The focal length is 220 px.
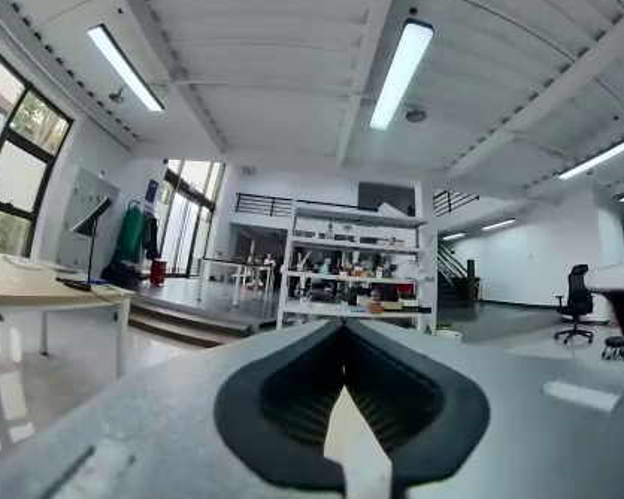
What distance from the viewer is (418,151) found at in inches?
109.01

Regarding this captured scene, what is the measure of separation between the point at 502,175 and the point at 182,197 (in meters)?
6.391

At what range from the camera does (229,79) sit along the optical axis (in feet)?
6.170

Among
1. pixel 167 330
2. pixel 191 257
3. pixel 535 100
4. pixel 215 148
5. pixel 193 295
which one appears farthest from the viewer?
pixel 191 257

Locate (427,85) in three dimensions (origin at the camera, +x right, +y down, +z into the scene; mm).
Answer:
(1092, -1544, 1607)

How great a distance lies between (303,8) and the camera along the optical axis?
1056mm

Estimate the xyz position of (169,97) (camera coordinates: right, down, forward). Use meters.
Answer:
(-1.791, -1.736, 2.121)

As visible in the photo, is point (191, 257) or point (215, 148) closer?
point (215, 148)

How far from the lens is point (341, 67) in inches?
63.09

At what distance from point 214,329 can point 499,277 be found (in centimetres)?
601.9

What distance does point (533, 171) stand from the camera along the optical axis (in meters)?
2.508

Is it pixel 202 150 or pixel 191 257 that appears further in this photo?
pixel 191 257

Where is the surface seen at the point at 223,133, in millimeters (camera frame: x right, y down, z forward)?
(-1342, -1641, 2922)

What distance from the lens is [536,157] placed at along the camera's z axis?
2.172 m

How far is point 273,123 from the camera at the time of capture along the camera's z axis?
2.591m

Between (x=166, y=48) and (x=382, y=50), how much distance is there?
1985 millimetres

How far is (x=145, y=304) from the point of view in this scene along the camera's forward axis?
295.6 cm

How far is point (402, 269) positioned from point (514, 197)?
291.6 cm

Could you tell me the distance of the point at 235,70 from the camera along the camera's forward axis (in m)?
1.754

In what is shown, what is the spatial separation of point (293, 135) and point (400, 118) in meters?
1.454

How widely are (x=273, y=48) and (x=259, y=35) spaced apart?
178mm

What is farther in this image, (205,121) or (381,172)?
(381,172)

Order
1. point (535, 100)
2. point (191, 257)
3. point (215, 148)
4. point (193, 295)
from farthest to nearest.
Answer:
1. point (191, 257)
2. point (193, 295)
3. point (215, 148)
4. point (535, 100)
